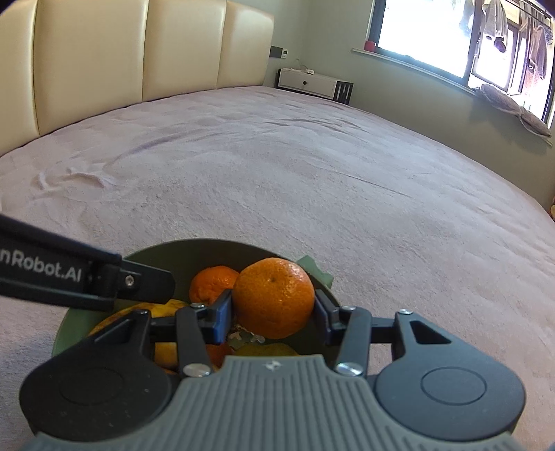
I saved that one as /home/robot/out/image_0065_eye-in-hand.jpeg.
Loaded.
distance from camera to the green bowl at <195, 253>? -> 193 mm
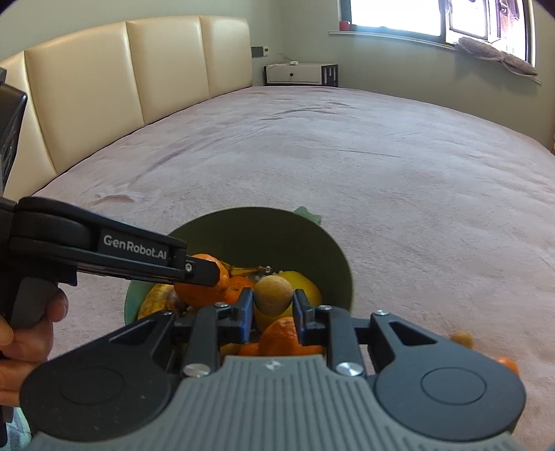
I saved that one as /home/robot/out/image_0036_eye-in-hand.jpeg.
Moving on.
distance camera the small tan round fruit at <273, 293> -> 131 mm
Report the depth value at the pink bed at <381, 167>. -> 489 mm
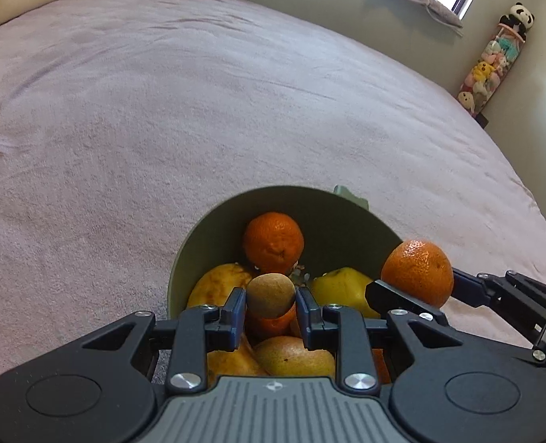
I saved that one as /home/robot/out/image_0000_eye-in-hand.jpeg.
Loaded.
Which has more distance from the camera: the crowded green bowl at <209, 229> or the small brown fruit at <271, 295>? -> The crowded green bowl
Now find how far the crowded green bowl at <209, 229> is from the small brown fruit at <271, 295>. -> 63 mm
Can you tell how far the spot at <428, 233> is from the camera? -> 369 mm
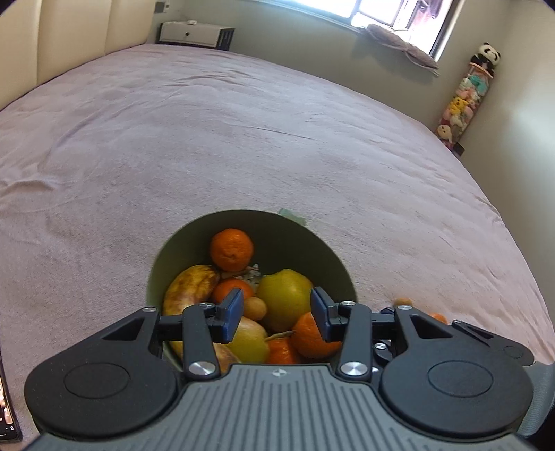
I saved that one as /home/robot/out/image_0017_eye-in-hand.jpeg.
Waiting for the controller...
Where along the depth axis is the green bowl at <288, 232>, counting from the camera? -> 280 mm
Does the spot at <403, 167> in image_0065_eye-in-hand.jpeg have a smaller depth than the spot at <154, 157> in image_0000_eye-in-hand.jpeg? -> No
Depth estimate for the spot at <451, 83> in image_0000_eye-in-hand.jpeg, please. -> 1920 mm
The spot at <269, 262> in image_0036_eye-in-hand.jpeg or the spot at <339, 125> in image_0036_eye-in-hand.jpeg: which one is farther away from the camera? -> The spot at <339, 125> in image_0036_eye-in-hand.jpeg
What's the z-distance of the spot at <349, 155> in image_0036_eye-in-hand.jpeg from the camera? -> 542 mm
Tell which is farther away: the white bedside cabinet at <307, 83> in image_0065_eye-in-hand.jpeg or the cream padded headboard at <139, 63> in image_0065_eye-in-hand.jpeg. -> The white bedside cabinet
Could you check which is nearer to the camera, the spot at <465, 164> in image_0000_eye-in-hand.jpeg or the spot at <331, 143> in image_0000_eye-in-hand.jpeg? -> The spot at <331, 143> in image_0000_eye-in-hand.jpeg
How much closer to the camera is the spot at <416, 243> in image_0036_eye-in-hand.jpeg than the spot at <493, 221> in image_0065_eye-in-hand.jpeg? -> 169 mm
